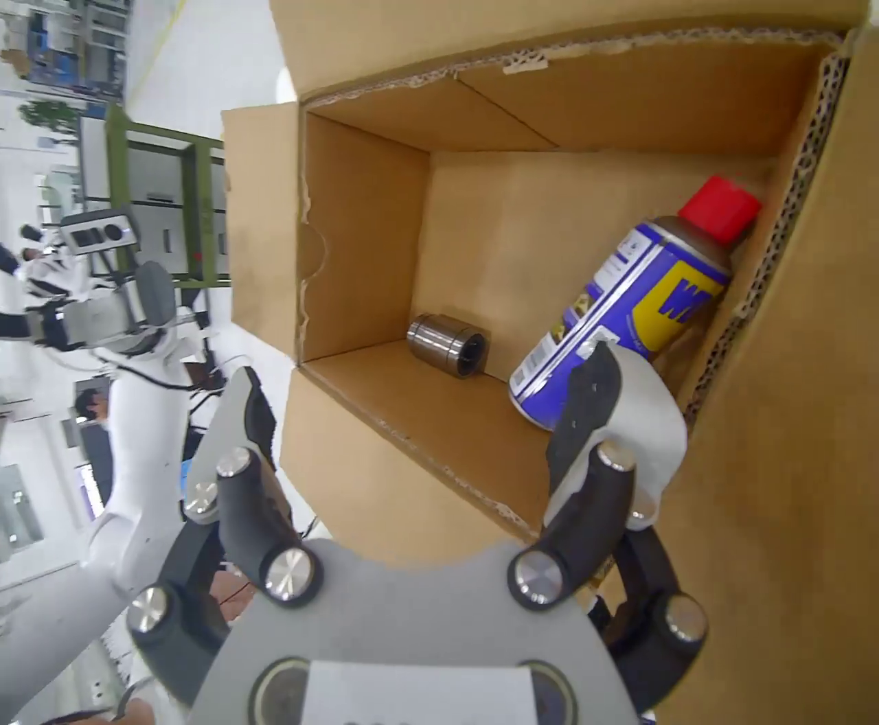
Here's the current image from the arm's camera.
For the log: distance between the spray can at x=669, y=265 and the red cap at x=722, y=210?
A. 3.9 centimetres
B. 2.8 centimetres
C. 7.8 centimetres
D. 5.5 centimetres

A.

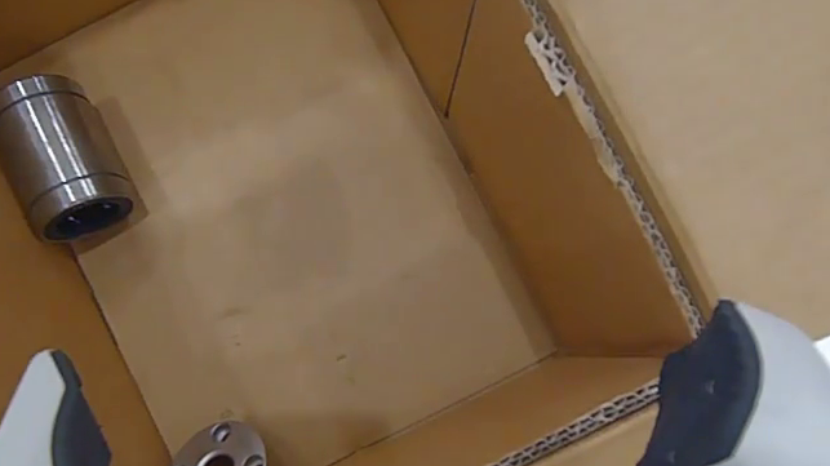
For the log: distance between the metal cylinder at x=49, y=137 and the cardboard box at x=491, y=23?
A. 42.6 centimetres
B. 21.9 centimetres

B.

